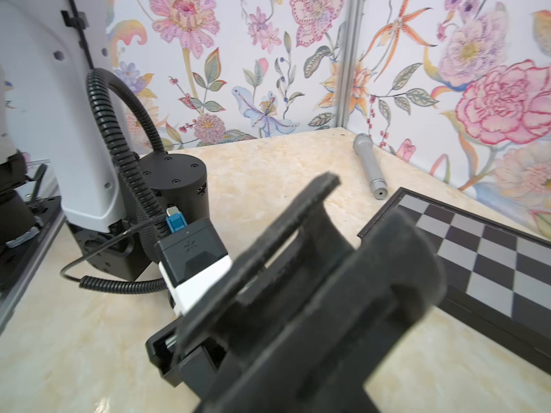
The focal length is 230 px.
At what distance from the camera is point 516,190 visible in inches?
15.26

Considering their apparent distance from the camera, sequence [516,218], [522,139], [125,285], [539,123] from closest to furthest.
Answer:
1. [125,285]
2. [539,123]
3. [522,139]
4. [516,218]

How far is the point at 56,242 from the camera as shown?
36.3 centimetres

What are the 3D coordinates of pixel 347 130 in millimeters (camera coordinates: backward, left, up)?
(-715, -229, 225)

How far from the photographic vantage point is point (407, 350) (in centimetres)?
23.6

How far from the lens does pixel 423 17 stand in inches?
18.52

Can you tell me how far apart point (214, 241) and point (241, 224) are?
0.827 feet

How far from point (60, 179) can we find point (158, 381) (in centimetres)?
18.4

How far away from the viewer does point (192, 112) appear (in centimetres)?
64.6

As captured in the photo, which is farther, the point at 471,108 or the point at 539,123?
the point at 471,108

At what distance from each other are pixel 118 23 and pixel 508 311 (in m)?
0.797

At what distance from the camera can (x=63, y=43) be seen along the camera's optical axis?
159mm

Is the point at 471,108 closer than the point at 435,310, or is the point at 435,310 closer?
the point at 435,310

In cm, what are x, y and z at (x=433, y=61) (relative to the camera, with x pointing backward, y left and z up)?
(-47.0, -33.8, 28.8)

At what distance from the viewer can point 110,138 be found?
5.46 inches

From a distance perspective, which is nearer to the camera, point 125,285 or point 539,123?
point 125,285

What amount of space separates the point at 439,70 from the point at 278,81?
1.328ft

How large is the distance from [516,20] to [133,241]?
0.609 metres

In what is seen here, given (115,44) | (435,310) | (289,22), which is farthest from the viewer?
(289,22)

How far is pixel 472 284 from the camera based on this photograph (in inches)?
9.61

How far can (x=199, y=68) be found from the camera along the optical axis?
0.598 meters

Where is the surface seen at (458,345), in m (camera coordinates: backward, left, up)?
(-0.237, -0.190, -0.134)

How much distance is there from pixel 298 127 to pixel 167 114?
393 millimetres
